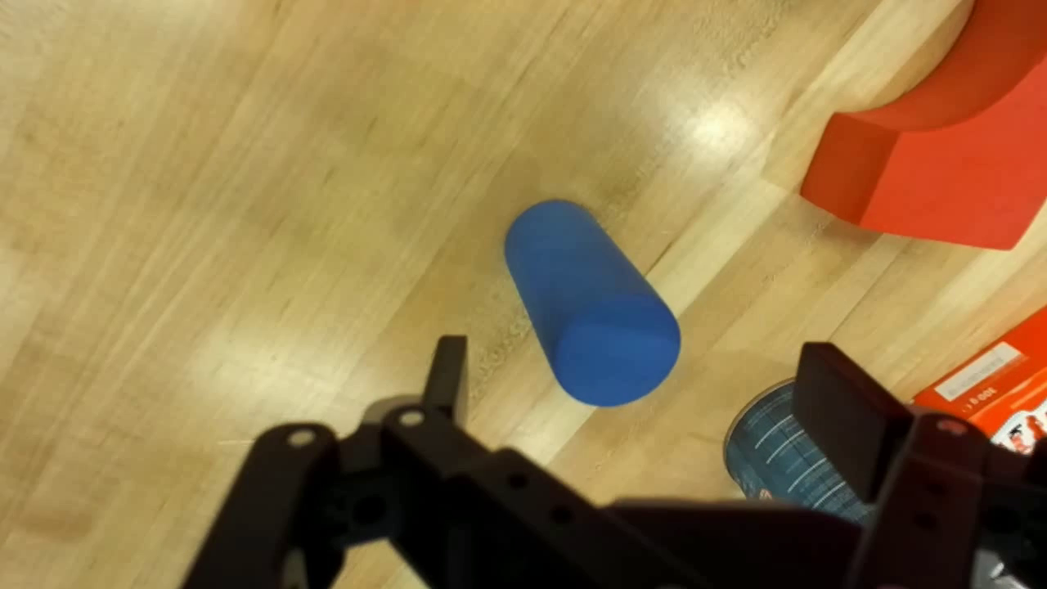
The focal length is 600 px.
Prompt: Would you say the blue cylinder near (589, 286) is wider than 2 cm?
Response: Yes.

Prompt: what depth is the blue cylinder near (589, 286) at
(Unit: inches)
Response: 6.6 in.

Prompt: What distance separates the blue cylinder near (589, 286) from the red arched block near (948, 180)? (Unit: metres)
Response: 0.138 m.

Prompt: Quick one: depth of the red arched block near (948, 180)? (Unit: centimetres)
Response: 20.6 cm.

